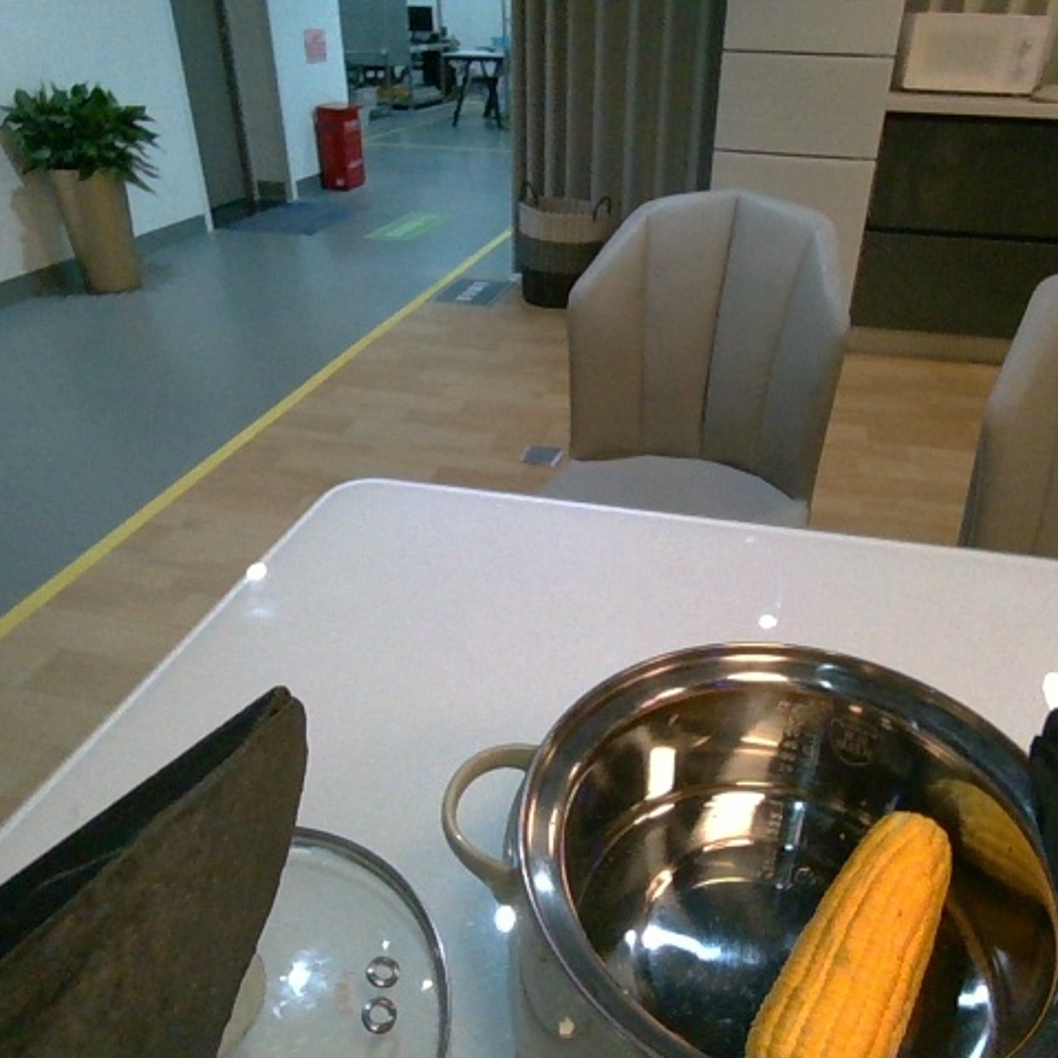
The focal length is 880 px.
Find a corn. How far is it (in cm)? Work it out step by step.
Pixel: (858, 937)
Opposite edges: (809, 923), (921, 979)
Size in pixels = √((921 - 809)² + (979 - 923)²) = 125 px
Actual size ≈ 4.6 cm
Depth = focal length · actual size / size in pixels = 880 · 4.6 / 125 = 32.4 cm
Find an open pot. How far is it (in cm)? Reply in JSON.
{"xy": [794, 860], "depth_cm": 45.4}
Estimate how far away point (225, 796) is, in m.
0.080
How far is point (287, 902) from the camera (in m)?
0.474
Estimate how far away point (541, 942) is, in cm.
32.5
